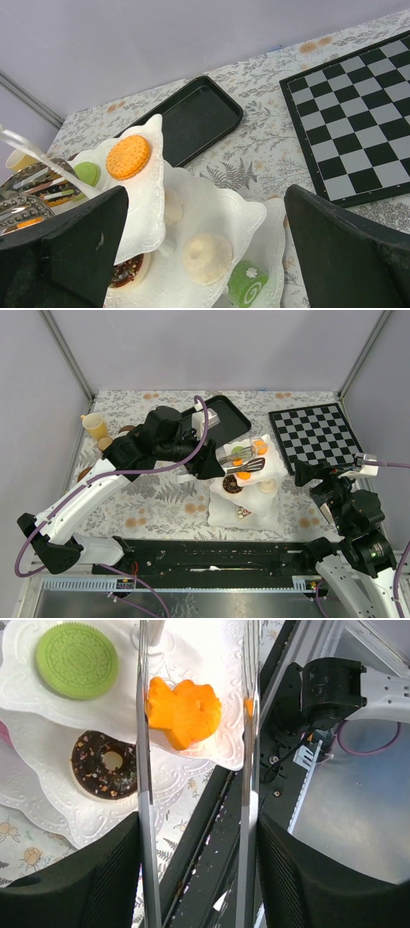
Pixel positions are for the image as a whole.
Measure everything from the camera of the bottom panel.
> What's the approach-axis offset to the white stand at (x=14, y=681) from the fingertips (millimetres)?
About 67 millimetres
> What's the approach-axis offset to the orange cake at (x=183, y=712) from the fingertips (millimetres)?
About 72 millimetres
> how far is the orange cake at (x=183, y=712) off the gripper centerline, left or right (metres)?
Left by 0.011 metres
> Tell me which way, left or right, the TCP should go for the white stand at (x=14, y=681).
Left
